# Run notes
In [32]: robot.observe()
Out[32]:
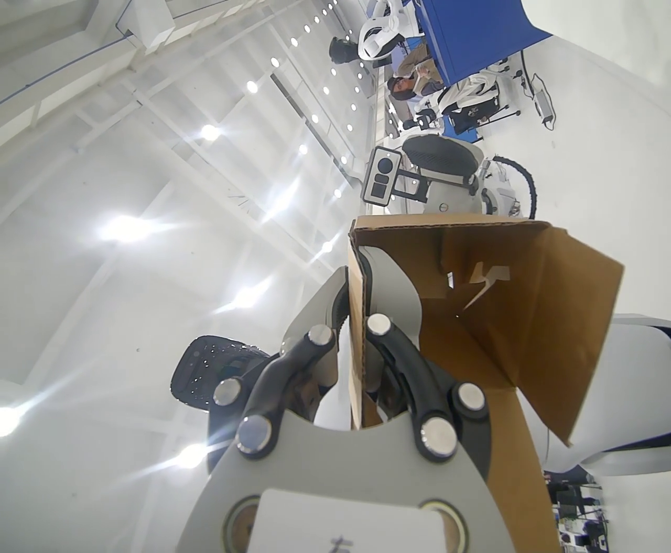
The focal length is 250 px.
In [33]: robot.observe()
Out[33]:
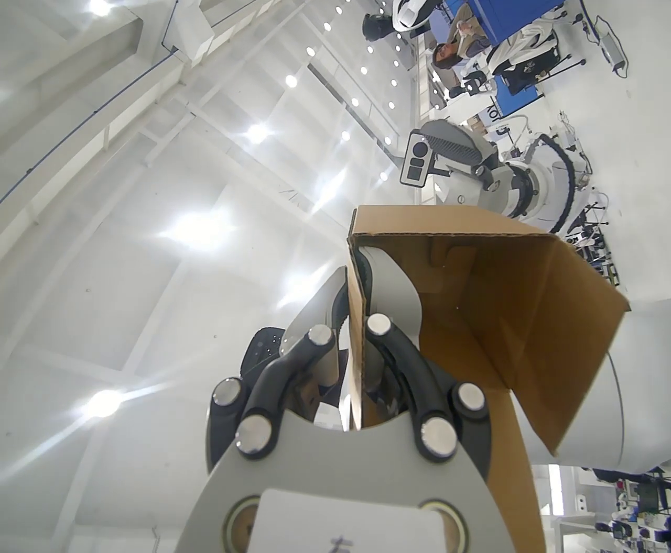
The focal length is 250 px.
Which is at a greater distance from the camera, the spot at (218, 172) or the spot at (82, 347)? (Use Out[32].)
spot at (218, 172)
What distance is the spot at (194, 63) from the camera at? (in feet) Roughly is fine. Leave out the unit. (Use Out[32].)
14
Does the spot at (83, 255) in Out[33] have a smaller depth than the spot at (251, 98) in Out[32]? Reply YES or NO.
YES
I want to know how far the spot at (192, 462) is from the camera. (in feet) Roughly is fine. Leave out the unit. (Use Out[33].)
12
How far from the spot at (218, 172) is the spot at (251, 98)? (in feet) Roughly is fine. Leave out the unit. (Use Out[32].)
6
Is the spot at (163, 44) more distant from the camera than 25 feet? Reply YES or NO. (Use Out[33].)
NO
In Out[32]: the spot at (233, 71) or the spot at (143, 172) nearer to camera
spot at (143, 172)
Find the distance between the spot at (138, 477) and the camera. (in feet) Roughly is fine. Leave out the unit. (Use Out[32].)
10
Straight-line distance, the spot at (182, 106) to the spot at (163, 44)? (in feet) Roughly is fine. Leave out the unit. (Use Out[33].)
3
